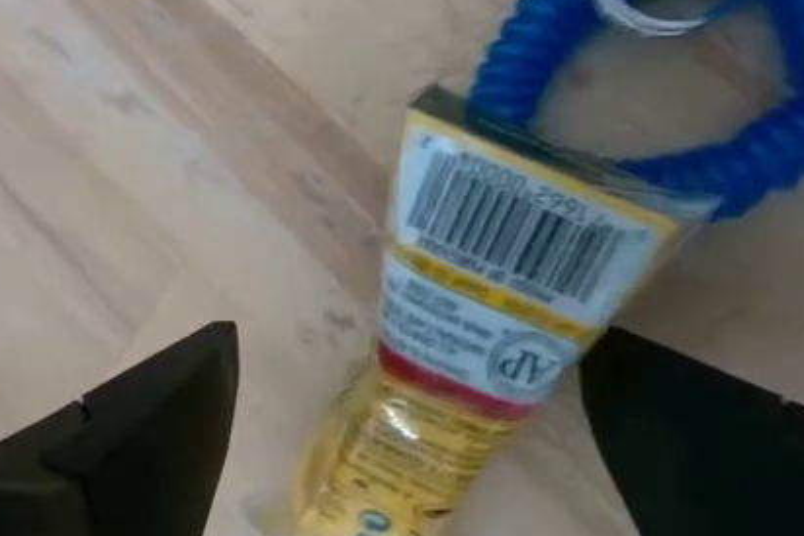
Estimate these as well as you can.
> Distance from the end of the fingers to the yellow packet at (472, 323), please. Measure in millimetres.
29 millimeters away.
